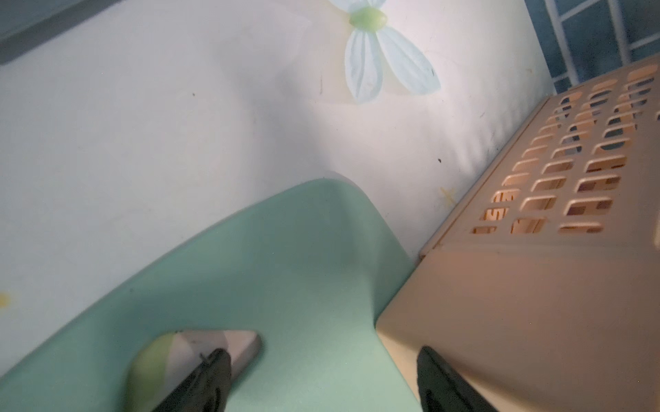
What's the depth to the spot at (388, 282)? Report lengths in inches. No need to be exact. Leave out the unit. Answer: 6
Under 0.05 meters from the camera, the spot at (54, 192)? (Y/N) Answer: N
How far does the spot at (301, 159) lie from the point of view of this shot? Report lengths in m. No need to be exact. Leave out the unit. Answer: 0.12
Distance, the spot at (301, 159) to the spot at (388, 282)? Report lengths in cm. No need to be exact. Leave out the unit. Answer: 9
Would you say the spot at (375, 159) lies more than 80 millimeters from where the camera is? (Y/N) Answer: Y
